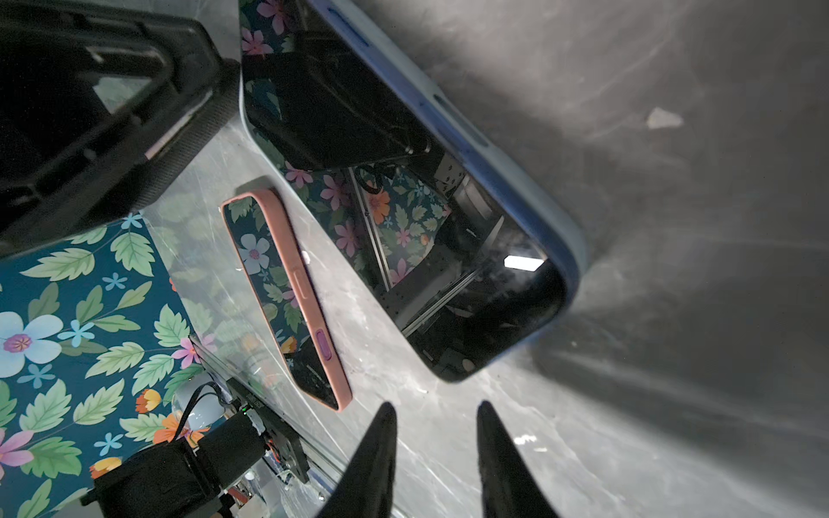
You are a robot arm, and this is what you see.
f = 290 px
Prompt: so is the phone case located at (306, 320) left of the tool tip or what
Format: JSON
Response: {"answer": true}

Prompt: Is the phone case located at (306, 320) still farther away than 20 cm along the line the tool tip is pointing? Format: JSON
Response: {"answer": false}

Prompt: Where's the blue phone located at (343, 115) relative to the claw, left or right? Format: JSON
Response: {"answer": "left"}

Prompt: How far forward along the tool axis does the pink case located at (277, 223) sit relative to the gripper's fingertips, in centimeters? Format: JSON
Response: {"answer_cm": 9.7}

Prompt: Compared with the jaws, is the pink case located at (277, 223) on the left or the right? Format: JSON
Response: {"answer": "left"}

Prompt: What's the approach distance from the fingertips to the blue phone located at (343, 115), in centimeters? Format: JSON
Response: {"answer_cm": 5.0}

